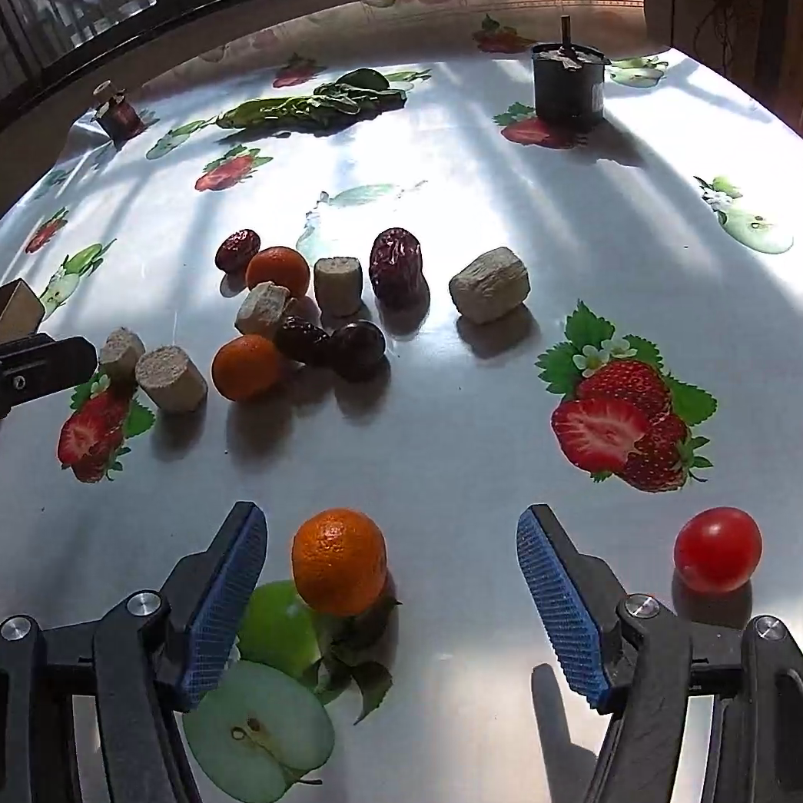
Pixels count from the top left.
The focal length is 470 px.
the large orange at pixel <339, 554>, width
(Unit: meters) About 0.029 meters
Compute the depth of the box at pixel <5, 315> in camera coordinates. (Unit: meters) About 0.263 meters
checking depth order, the dark cup at pixel <569, 86> or the cherry tomato at pixel <718, 547> nearer the camera? The cherry tomato
what is distance of the large orange at pixel <339, 554> to the camera
(Unit: meters) About 0.133 meters
